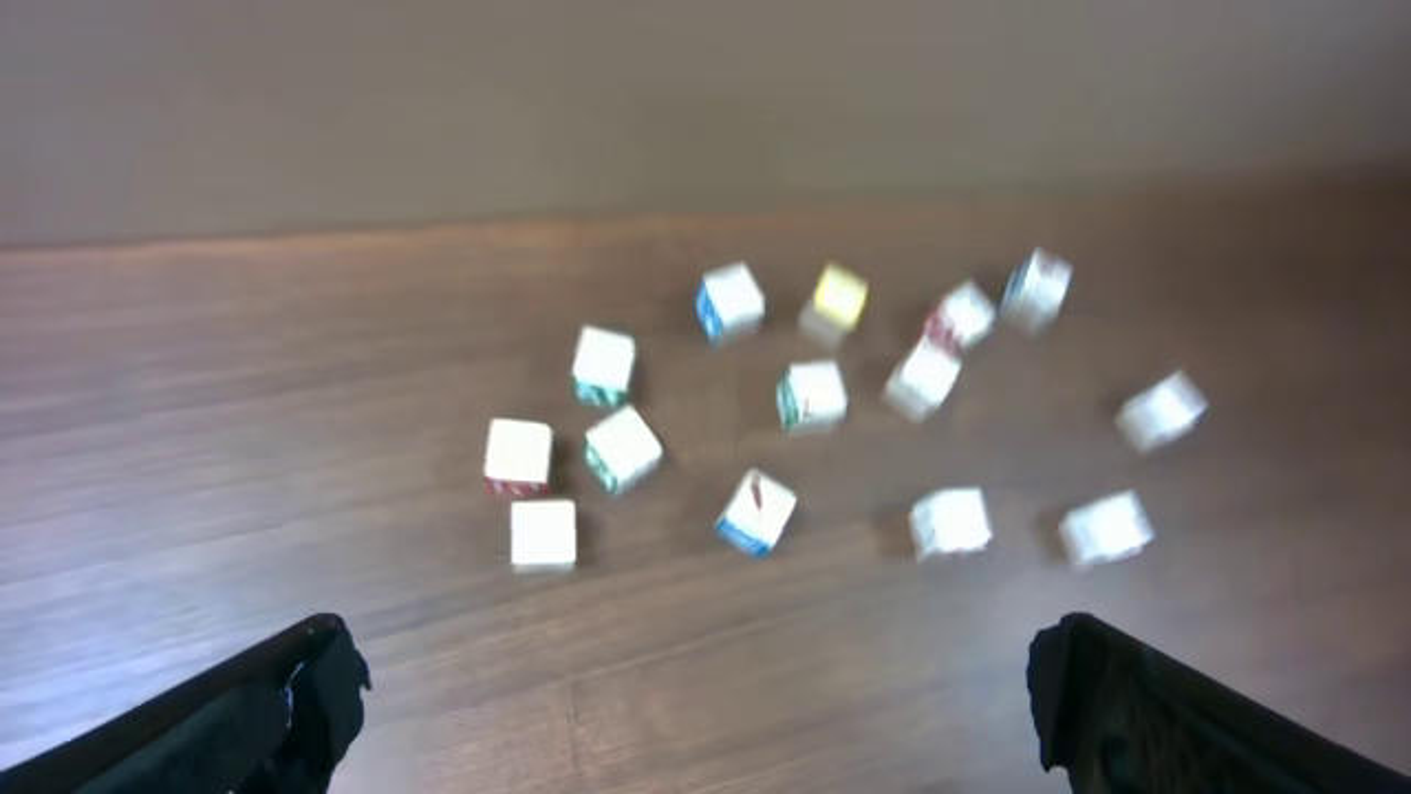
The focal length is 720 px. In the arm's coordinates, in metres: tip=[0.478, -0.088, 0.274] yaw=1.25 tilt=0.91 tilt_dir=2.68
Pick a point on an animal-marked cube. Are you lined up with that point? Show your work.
Animal-marked cube: at (761, 503)
Where the gripper would land if lowered straight down: (593, 711)
Error right in the image: about 0.078 m
Error up in the image: about 0.100 m
Image right, in the arm's axes = (cos(yaw), sin(yaw)) = (cos(1.25), sin(1.25)) = (0.315, 0.949)
Image up, in the arm's axes = (-sin(yaw), cos(yaw)) = (-0.949, 0.315)
Move = error right * image right + error up * image up = 0.078 * (0.315, 0.949) + 0.100 * (-0.949, 0.315) = (-0.070, 0.106) m
New position = tip + move = (0.478, -0.088) + (-0.070, 0.106) = (0.408, 0.018) m
Distance to move = sqrt((-0.070)^2 + 0.106^2) = 0.127 m
Lined up (within 0.02 m)? 0.127 >= 0.02, so no
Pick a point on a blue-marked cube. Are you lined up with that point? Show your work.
Blue-marked cube: at (728, 296)
Where the gripper would land if lowered straight down: (593, 711)
Error right in the image: about 0.060 m
Error up in the image: about 0.223 m
Image right, in the arm's axes = (cos(yaw), sin(yaw)) = (cos(1.25), sin(1.25)) = (0.315, 0.949)
Image up, in the arm's axes = (-sin(yaw), cos(yaw)) = (-0.949, 0.315)
Move = error right * image right + error up * image up = 0.060 * (0.315, 0.949) + 0.223 * (-0.949, 0.315) = (-0.193, 0.127) m
New position = tip + move = (0.478, -0.088) + (-0.193, 0.127) = (0.285, 0.039) m
Distance to move = sqrt((-0.193)^2 + 0.127^2) = 0.231 m
Lined up (within 0.02 m)? 0.231 >= 0.02, so no
